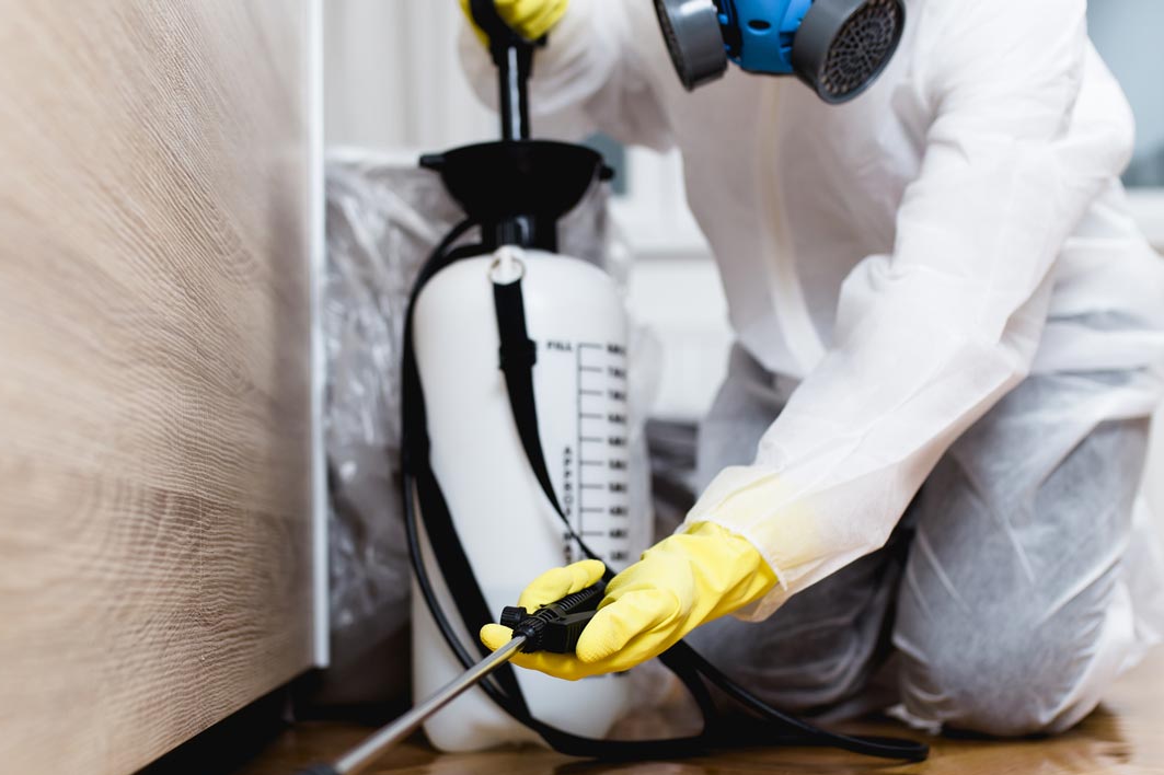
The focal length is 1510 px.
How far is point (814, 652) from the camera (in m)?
1.732
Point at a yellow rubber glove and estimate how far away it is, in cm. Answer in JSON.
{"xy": [648, 599], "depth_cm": 117.4}
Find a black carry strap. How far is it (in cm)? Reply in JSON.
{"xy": [476, 601], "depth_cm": 143.1}
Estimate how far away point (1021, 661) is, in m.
1.544
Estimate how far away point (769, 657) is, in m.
1.737
